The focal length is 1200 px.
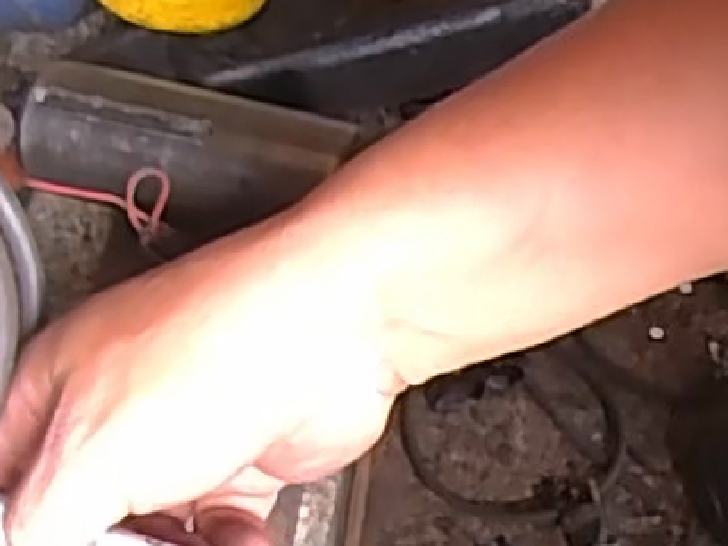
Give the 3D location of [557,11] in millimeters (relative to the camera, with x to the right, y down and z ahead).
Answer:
(79, -106, 496)

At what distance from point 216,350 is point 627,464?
50.0 centimetres

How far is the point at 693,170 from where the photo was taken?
0.991 ft

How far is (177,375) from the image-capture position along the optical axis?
302mm

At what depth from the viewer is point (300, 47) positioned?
0.49 metres

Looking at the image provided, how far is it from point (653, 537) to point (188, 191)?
0.43 m

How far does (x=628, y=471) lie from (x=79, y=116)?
45.9cm

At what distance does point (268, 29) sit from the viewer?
1.632 ft

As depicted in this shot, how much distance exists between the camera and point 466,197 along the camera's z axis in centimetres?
30.3

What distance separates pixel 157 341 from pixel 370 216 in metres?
0.06

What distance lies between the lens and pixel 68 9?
21.63 inches

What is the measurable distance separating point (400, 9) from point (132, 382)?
24.7 cm

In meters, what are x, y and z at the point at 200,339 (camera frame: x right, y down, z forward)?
(-0.041, 0.017, 0.302)

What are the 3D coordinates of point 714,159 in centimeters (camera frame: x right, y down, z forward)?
(8.8, -2.8, 30.2)

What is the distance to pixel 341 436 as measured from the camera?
32.6 cm

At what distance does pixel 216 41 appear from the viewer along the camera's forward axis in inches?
19.43

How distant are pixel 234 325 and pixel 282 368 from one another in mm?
17

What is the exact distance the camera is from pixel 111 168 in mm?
417
